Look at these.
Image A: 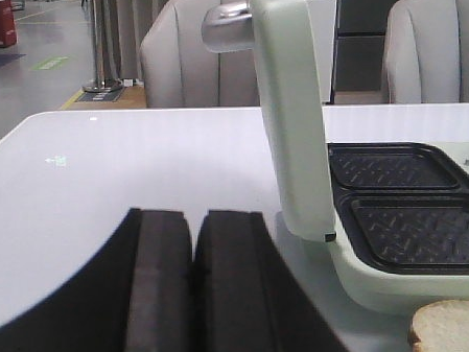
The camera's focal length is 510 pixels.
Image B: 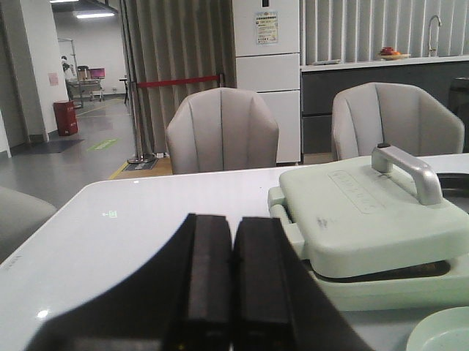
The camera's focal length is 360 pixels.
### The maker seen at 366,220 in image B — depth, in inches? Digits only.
15.2

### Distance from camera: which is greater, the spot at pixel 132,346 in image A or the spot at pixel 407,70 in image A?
spot at pixel 407,70 in image A

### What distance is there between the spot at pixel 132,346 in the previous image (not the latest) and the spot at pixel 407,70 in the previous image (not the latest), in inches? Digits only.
52.5

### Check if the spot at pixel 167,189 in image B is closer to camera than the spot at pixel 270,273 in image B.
Nope

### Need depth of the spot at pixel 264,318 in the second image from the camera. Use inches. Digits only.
2.7

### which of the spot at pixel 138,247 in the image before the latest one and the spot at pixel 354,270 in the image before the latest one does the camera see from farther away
spot at pixel 354,270 in the image before the latest one

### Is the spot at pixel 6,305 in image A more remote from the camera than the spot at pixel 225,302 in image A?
Yep

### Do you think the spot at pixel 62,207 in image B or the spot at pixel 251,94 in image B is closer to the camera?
spot at pixel 62,207 in image B

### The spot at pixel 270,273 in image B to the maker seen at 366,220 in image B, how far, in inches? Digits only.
13.1

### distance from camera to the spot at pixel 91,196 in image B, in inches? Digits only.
32.6

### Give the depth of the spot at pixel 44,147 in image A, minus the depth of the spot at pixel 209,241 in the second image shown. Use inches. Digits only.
25.7

